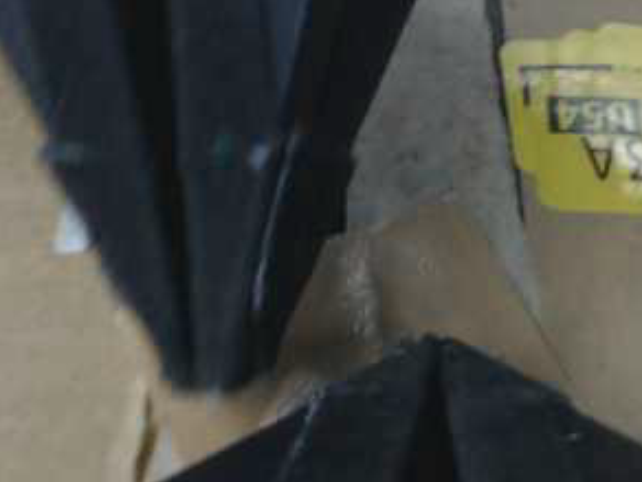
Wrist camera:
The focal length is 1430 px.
Tell me the distance between the camera and the spot at pixel (594, 73).
(1) 71 centimeters
(2) 39 centimeters
(3) 21 centimeters
=> (3) 21 centimeters
depth from camera for the spot at pixel (632, 340)
(1) 37 centimeters
(2) 13 centimeters
(3) 26 centimeters
(4) 18 centimeters
=> (4) 18 centimeters
Not the pixel distance, the real one: how far is the spot at pixel (632, 340) from the spot at pixel (282, 243)?
(1) 15 centimeters
(2) 10 centimeters
(3) 5 centimeters
(4) 7 centimeters
=> (4) 7 centimeters
Hey, which is nearer the camera, the spot at pixel (282, 243) or the spot at pixel (616, 155)?
(1) the spot at pixel (616, 155)
(2) the spot at pixel (282, 243)
=> (2) the spot at pixel (282, 243)
Is the spot at pixel (157, 249) farther from the camera than the spot at pixel (64, 271), or is it the other way around?
(1) the spot at pixel (157, 249)
(2) the spot at pixel (64, 271)
=> (2) the spot at pixel (64, 271)
Determine whether the spot at pixel (192, 16) is located at a distance greater than 9 centimeters from the camera.
(1) No
(2) Yes
=> (2) Yes
Quick check: how far is the spot at pixel (594, 73) from the spot at pixel (157, 249)?
(1) 9 centimeters
(2) 5 centimeters
=> (1) 9 centimeters
